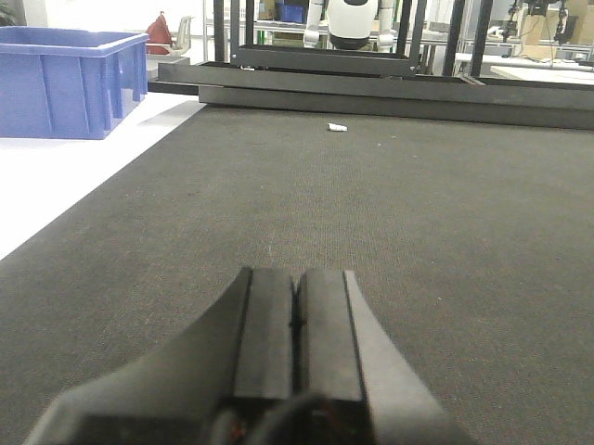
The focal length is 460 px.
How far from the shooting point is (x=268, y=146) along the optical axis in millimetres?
751

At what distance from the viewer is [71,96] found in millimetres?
808

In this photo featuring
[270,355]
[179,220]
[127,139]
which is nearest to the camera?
[270,355]

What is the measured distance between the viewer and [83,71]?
31.16 inches

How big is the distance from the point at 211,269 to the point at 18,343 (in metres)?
0.15

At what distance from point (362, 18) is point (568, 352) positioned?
8.104ft

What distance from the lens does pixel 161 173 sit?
1.999 feet

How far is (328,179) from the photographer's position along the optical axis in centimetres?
61.2

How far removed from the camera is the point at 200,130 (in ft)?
2.73

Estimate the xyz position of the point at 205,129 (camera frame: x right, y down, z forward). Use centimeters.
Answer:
(-14.8, -13.3, 83.8)

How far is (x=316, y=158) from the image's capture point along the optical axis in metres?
0.70

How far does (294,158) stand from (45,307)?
1.417ft

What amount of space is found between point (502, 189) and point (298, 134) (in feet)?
1.16

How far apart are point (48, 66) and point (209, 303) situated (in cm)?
63.2

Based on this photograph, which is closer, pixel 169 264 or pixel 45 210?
pixel 169 264

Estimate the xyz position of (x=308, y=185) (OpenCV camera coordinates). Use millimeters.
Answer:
(28, -21, 586)

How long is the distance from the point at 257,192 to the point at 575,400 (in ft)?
1.23

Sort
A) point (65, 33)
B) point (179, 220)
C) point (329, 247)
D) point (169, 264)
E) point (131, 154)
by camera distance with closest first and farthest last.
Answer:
point (169, 264) → point (329, 247) → point (179, 220) → point (131, 154) → point (65, 33)

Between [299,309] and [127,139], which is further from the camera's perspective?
[127,139]

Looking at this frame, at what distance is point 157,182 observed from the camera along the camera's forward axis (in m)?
0.58

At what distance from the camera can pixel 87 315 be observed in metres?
0.33

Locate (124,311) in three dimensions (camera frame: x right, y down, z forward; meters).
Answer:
(-0.116, 0.079, 0.332)

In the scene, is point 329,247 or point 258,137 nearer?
point 329,247
